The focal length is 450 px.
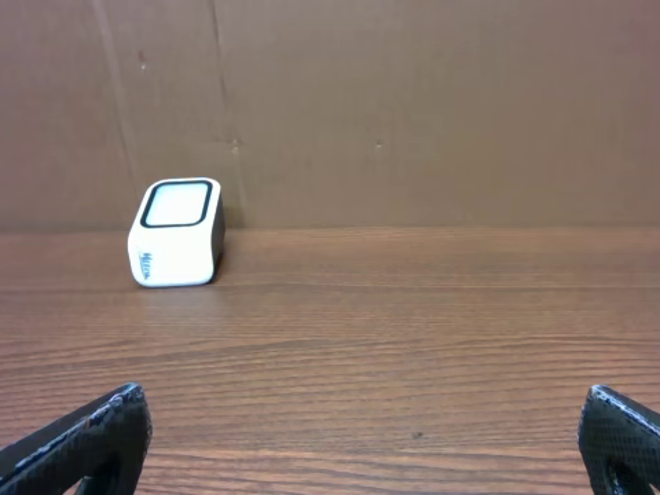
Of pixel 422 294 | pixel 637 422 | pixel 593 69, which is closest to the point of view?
pixel 637 422

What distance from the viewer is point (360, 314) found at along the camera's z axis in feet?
1.46

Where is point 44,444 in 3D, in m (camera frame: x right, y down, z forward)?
(-0.043, 0.030, 0.070)

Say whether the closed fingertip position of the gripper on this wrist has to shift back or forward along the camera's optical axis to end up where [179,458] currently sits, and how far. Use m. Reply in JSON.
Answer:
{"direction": "forward", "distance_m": 0.211}

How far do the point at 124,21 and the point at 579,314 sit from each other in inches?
23.98

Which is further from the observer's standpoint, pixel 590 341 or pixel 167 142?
pixel 167 142

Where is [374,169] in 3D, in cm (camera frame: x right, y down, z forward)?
(6.1, -10.5, 60.0)

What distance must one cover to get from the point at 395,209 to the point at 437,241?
79mm

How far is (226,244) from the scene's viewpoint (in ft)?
2.00

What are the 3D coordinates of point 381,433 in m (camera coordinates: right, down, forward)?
(0.037, 0.131, 0.311)

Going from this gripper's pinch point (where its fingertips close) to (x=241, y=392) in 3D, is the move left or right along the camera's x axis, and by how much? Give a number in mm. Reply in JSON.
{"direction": "left", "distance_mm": 76}

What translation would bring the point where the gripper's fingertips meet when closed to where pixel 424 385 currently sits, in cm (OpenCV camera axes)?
(6.9, 7.5, 25.5)

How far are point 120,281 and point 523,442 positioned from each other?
0.45 metres

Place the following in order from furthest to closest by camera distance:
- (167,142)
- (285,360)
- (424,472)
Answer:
(167,142)
(285,360)
(424,472)

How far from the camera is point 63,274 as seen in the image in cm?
55.7

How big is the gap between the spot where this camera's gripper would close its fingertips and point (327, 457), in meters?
0.23

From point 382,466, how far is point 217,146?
462 mm

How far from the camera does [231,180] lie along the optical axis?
628mm

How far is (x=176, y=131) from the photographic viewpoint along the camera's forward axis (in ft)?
1.98

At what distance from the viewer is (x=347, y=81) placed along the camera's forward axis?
0.56 metres

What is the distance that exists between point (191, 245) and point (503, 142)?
0.41m

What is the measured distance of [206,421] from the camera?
33.4 cm

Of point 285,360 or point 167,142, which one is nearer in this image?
point 285,360

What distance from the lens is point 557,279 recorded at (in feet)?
1.57

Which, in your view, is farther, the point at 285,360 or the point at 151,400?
the point at 285,360

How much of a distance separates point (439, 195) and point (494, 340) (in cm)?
26.5

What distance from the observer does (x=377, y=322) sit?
0.43 meters
